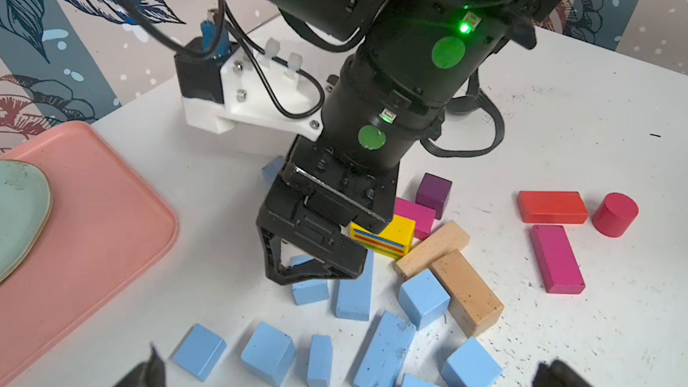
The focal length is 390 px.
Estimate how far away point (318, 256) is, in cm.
21.7
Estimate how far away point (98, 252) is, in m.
0.396
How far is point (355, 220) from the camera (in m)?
0.222
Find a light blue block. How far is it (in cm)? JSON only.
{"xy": [382, 362], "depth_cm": 30.6}
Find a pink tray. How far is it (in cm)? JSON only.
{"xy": [111, 229], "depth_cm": 41.4}
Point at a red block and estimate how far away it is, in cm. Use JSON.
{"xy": [546, 207], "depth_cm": 39.7}
